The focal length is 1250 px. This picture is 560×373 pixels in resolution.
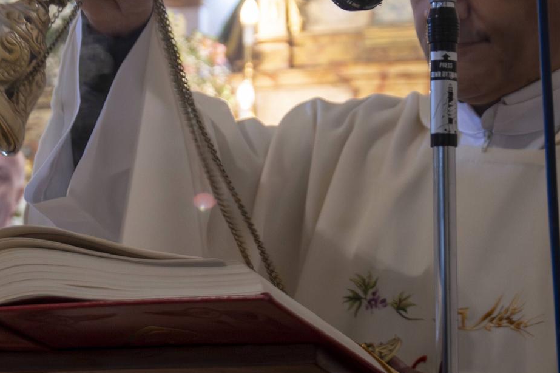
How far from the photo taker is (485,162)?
2.30 metres

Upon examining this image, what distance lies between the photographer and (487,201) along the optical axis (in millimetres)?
2256

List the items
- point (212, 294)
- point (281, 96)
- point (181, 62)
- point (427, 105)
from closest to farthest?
point (212, 294), point (181, 62), point (427, 105), point (281, 96)

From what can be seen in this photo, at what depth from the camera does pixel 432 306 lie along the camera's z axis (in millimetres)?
2156

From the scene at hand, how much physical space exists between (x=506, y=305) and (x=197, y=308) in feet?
3.47

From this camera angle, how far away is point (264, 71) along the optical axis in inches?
228

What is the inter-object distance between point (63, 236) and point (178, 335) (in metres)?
0.17

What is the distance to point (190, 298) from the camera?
3.79 feet

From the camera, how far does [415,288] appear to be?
2.21 metres

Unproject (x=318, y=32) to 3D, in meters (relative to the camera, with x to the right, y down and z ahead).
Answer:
(0.18, -0.72, 5.81)

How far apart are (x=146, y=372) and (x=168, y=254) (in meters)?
0.13

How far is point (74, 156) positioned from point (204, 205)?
26 centimetres

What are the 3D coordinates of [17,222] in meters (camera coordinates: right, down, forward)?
(-1.07, 0.14, 5.05)

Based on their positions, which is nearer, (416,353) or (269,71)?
(416,353)

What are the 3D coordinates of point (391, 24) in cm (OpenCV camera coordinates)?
(51, -74, 567)

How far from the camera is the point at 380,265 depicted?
7.43 feet

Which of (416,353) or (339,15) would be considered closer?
(416,353)

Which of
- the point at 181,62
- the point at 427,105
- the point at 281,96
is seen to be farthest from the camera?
the point at 281,96

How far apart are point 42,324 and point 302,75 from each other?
454cm

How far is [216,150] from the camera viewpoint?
2.29m

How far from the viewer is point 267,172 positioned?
7.95 feet

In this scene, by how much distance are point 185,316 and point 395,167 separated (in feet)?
4.09

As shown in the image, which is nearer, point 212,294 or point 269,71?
point 212,294
